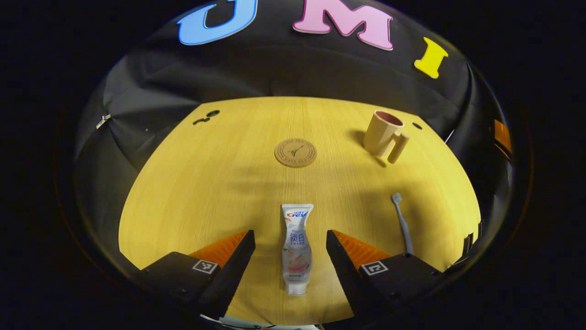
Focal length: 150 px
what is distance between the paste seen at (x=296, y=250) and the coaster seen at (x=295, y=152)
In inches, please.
~8.7in
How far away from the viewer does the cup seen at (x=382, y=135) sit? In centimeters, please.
~26.9cm
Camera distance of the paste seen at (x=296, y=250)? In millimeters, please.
~157mm
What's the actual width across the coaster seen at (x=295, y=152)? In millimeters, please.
~90mm
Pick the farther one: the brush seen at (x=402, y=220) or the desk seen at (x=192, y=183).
the desk
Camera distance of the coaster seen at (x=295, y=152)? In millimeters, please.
~316mm
